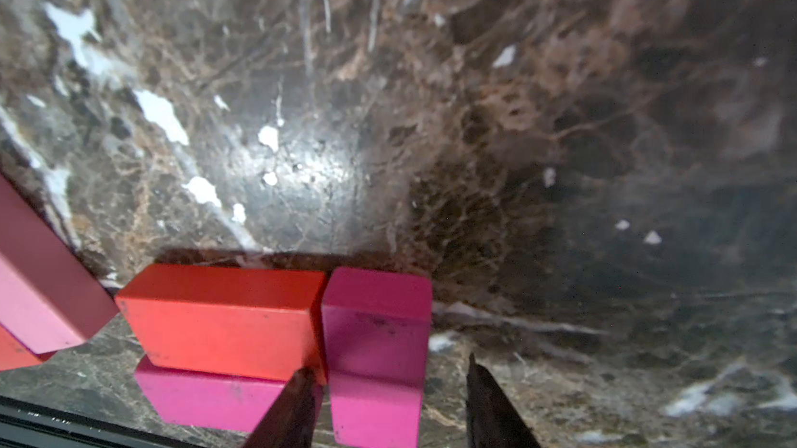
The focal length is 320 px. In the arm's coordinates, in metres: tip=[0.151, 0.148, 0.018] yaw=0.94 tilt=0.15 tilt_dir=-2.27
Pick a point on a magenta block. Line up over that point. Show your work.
Magenta block: at (374, 338)
Where the gripper would land: (390, 380)
Error right in the image ≈ -0.004 m
Error up in the image ≈ 0.019 m
Image right, in the arm's axes = (cos(yaw), sin(yaw)) = (cos(0.94), sin(0.94)) = (0.590, 0.808)
Image up, in the arm's axes = (-sin(yaw), cos(yaw)) = (-0.808, 0.590)
Move = error right * image right + error up * image up = -0.004 * (0.590, 0.808) + 0.019 * (-0.808, 0.590) = (-0.018, 0.008) m
Target = tip + move = (0.151, 0.148) + (-0.018, 0.008) = (0.133, 0.156) m
Length of the move = sqrt((-0.018)^2 + 0.008^2) = 0.01970 m
Lined up already (within 0.02 m)? 0.01970 < 0.02, so yes
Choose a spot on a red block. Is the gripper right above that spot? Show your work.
Red block: at (226, 319)
Where the gripper would land: (390, 380)
Error right in the image ≈ -0.046 m
Error up in the image ≈ 0.020 m
Image right, in the arm's axes = (cos(yaw), sin(yaw)) = (cos(0.94), sin(0.94)) = (0.590, 0.808)
Image up, in the arm's axes = (-sin(yaw), cos(yaw)) = (-0.808, 0.590)
Move = error right * image right + error up * image up = -0.046 * (0.590, 0.808) + 0.020 * (-0.808, 0.590) = (-0.043, -0.025) m
Target = tip + move = (0.151, 0.148) + (-0.043, -0.025) = (0.108, 0.123) m
Length of the move = sqrt((-0.043)^2 + (-0.025)^2) = 0.050 m
Lined up (within 0.02 m)? 0.050 >= 0.02, so no
